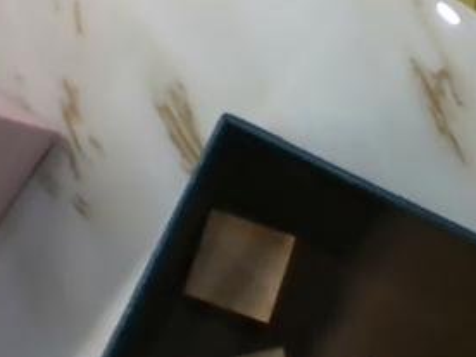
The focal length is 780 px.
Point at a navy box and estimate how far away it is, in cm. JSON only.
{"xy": [407, 297], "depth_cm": 28.4}
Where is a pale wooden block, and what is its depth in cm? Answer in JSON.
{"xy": [242, 257], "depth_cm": 25.8}
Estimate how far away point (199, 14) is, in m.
0.296
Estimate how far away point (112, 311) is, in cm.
29.3
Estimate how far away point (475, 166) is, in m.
0.287
